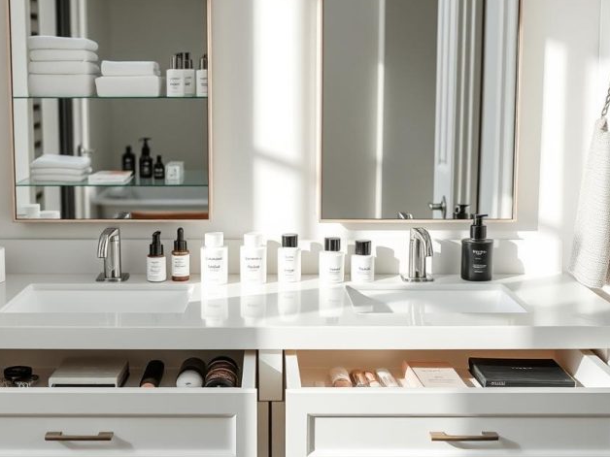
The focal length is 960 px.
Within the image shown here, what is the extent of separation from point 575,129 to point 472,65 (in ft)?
1.06

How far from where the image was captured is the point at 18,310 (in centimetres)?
224

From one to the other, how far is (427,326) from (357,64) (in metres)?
0.78

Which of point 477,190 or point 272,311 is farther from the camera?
point 477,190

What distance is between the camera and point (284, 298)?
89.3 inches

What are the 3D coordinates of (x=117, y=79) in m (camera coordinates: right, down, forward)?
(-0.48, -0.38, 2.43)

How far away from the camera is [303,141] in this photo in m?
2.53

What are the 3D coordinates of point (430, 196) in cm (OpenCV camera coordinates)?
(33, -8, 253)

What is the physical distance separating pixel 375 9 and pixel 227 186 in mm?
595

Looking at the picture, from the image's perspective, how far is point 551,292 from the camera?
235 centimetres

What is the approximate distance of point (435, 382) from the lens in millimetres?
2086

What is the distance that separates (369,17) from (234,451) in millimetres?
1189

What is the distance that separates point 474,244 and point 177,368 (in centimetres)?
81

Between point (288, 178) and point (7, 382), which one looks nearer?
point (7, 382)

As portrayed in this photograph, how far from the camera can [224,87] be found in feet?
8.21

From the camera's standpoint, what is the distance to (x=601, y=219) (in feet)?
7.31

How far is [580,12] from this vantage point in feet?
8.26

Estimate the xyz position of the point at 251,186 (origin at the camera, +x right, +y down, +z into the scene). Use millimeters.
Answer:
(-143, -111, 2542)

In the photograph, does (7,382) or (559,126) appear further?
(559,126)

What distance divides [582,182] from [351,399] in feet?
3.17

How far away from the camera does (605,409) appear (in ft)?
6.05
